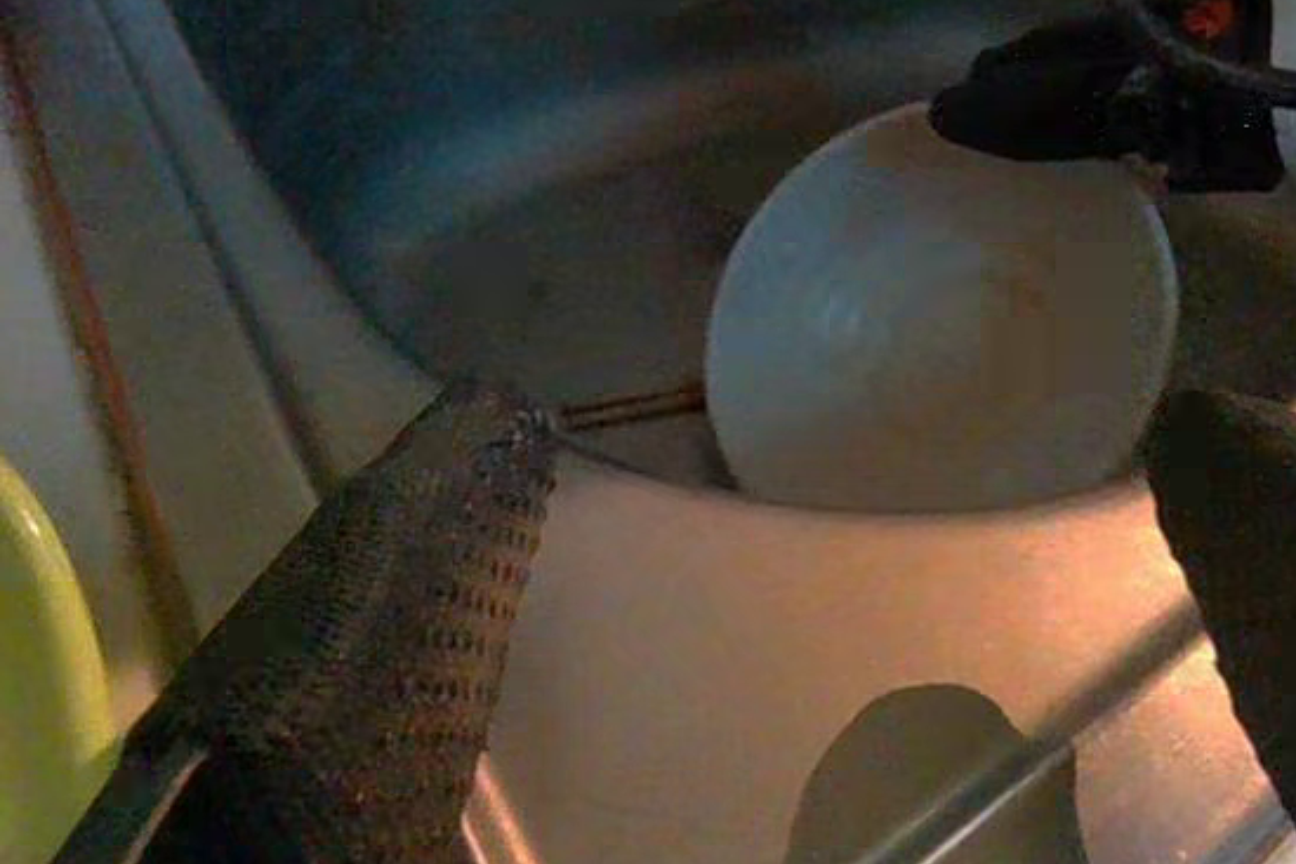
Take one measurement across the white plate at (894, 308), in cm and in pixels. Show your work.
True span: about 15.7 cm
Edge pixels: (712, 308), (1177, 308)
Span in the image = 1177 - 712 = 465 px
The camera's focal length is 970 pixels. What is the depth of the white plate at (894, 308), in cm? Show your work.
Distance from the camera = focal length * true span / span in the image = 970 * 15.7 / 465 = 32.8 cm
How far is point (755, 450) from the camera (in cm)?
32.9
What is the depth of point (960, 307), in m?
0.324
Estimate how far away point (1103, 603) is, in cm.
13.1
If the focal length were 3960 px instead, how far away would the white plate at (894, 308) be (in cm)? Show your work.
Distance from the camera = focal length * true span / span in the image = 3960 * 15.7 / 465 = 133.7 cm
